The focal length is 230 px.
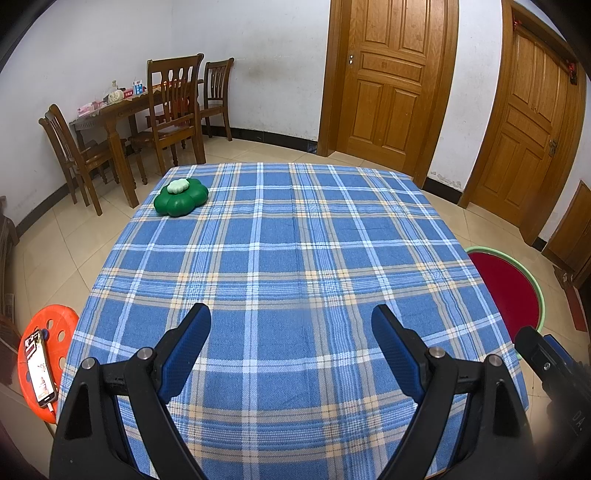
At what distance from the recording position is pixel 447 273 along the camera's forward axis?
0.26 meters

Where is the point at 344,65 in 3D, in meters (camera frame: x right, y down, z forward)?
(0.434, -1.507, 1.436)

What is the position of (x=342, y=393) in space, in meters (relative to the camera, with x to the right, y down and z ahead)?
(0.043, 0.129, 0.163)

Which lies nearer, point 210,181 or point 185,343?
point 185,343

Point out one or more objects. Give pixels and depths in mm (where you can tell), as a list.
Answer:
- blue plaid cloth (295, 258): 277 mm
- green flower-shaped cushion (181, 198): 321 mm
- phone (40, 369)
- orange stool (55, 321)

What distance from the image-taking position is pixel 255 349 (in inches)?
7.57

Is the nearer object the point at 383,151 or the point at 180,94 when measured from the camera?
the point at 180,94

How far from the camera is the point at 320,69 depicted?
143.5 cm

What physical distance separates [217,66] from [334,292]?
8.165 ft

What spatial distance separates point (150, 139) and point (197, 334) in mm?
1518

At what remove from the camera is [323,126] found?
5.758 ft

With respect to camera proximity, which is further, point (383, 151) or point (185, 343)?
point (383, 151)

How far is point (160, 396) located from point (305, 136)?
2.14 metres

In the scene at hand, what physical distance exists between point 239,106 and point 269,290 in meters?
2.33

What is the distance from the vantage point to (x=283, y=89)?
169.2 cm

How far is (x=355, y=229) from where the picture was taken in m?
0.32

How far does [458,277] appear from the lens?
0.26 meters

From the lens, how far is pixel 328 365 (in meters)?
0.18
